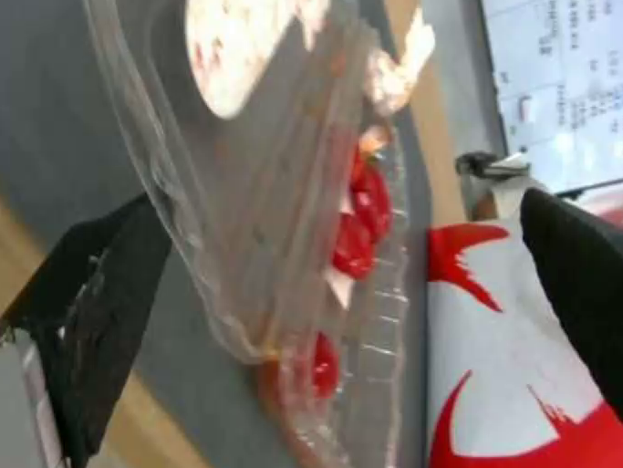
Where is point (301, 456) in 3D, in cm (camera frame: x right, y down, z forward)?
(-0.4, 7.1, 19.1)

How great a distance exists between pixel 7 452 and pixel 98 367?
26mm

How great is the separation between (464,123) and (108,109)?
333.3cm

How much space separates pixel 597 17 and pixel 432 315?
266.6 centimetres

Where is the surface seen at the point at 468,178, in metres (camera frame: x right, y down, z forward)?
(0.794, -0.212, 2.213)

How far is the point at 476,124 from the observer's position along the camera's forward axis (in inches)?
124.73

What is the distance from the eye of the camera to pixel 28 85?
4.12 inches

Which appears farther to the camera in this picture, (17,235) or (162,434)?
(162,434)

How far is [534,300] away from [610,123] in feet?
9.646

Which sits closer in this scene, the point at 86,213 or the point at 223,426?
the point at 86,213

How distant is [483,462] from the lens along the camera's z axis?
318 millimetres

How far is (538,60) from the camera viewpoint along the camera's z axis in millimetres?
2664

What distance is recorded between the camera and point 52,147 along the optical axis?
10.8 centimetres

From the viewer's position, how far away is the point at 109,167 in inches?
4.84

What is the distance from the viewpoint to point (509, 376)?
336 millimetres

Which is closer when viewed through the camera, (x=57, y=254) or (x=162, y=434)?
(x=57, y=254)

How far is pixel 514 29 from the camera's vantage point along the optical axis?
8.530 feet

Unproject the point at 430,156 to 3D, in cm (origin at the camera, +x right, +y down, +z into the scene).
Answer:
(16.3, -8.0, 59.8)

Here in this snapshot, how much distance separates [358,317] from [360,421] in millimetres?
43

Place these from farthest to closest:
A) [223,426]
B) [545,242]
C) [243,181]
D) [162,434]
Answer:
[243,181], [223,426], [162,434], [545,242]

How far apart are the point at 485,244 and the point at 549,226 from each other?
1.139 feet

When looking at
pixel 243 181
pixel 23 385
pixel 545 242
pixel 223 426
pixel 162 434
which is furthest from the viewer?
pixel 243 181

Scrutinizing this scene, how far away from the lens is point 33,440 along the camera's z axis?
0.064m
